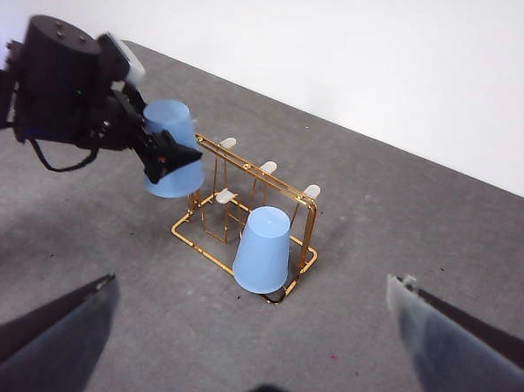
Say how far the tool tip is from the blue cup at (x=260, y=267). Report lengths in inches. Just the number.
15.7
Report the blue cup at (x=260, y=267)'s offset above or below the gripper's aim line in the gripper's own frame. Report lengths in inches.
7.5 down
